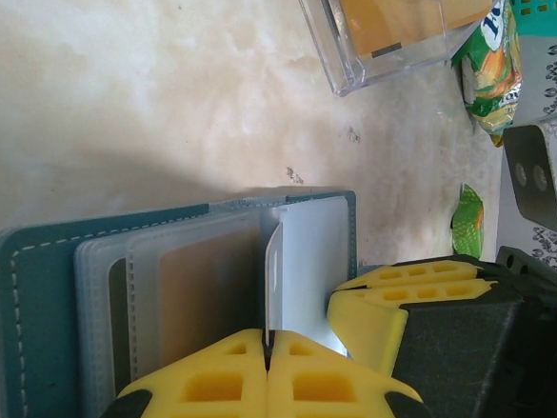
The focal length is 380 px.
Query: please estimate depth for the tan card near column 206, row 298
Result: 4.2 in.
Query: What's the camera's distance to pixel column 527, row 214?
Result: 6.4 in.
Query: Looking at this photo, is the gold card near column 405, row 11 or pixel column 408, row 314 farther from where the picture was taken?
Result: The gold card near column 405, row 11.
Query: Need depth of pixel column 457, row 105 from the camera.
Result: 13.2 in.
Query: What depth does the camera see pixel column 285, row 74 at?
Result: 5.7 in.
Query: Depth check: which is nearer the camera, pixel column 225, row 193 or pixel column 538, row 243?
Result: Pixel column 225, row 193.
